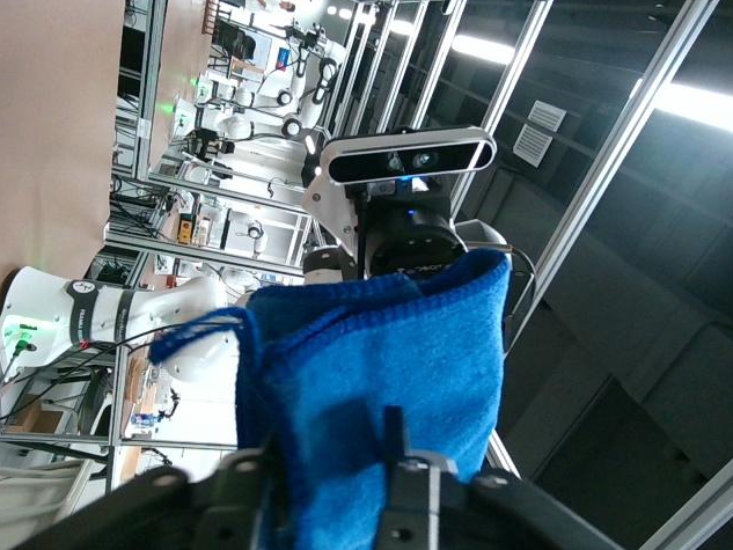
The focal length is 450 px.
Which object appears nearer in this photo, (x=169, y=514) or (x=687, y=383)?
(x=169, y=514)

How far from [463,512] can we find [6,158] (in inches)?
36.19

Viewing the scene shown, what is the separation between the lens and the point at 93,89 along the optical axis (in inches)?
43.19

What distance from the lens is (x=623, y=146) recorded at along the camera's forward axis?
3.255 ft

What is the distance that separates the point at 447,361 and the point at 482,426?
3.9 centimetres

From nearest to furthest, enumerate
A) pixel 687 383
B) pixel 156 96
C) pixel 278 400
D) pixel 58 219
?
pixel 278 400 → pixel 58 219 → pixel 156 96 → pixel 687 383

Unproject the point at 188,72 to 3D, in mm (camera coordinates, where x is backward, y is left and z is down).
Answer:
(-2693, 1069, -1214)

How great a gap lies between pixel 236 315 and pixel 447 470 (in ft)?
0.24

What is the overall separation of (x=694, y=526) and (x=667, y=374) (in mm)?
1909

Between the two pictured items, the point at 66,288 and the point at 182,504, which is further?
the point at 66,288

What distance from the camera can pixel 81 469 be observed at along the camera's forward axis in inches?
50.65

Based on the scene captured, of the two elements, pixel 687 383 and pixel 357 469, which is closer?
pixel 357 469

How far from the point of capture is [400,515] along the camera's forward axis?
0.09m

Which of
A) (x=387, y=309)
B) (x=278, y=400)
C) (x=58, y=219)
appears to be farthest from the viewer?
(x=58, y=219)

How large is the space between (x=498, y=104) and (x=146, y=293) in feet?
4.10

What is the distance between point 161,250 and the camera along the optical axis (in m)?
1.70

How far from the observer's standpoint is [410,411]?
0.16m

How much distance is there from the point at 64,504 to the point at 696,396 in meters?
2.58

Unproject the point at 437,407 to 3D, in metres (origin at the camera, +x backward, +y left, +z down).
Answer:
(-0.162, -0.026, 0.048)

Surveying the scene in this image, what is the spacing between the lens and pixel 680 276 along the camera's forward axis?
259.2cm

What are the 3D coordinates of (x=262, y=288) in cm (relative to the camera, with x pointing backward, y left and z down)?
(-14.8, 3.4, 0.5)

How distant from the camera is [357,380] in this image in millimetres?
138

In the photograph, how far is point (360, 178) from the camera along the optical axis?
315 millimetres
